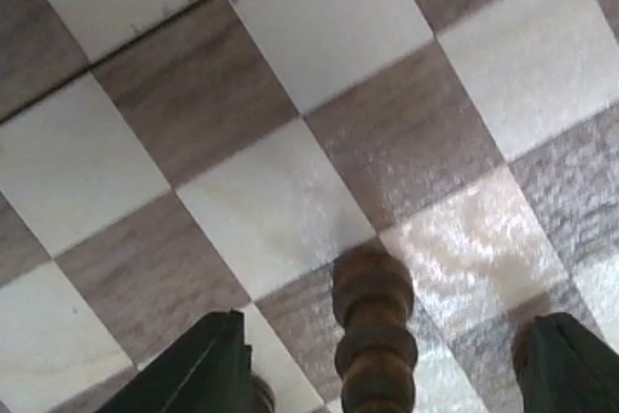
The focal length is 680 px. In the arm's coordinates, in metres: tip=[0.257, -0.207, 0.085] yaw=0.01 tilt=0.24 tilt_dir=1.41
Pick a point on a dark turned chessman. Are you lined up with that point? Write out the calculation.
Dark turned chessman: pixel (371, 283)
Going straight down, the gripper lands at: (379, 230)
Gap right in the picture ≈ -0.001 m
Gap up in the picture ≈ -0.009 m
Picture right, in the arm's axes = (cos(yaw), sin(yaw)) = (cos(0.01), sin(0.01)) = (1.000, 0.010)
Picture up, in the arm's axes = (-sin(yaw), cos(yaw)) = (-0.010, 1.000)
Move = gap right × picture right + gap up × picture up = -0.001 × (1.000, 0.010) + (-0.009) × (-0.010, 1.000) = (-0.001, -0.009) m
Target = tip + move = (0.257, -0.207) + (-0.001, -0.009) = (0.256, -0.216) m
Length of the move = √((-0.001)² + (-0.009)²) = 0.009 m
Lined up (within 0.02 m)? 0.009 < 0.02, so yes
